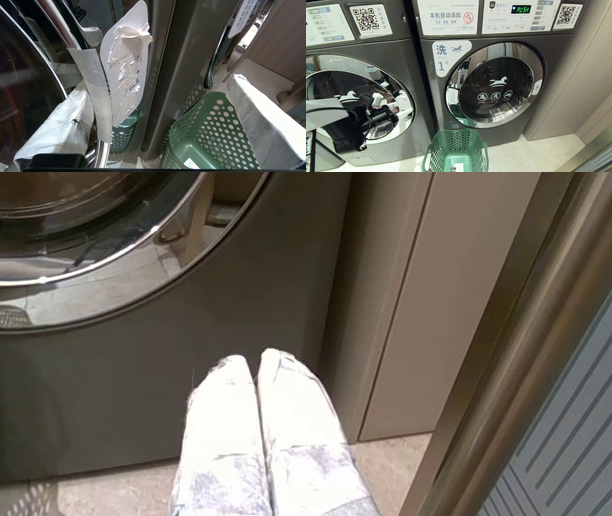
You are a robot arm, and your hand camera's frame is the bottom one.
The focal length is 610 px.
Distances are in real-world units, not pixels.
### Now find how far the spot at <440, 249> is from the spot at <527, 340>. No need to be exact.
about 372 millimeters

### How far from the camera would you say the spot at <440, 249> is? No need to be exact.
about 703 millimeters

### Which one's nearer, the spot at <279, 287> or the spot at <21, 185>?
the spot at <21, 185>

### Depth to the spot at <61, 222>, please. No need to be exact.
about 561 millimeters

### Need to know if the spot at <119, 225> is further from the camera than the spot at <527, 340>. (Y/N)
Y

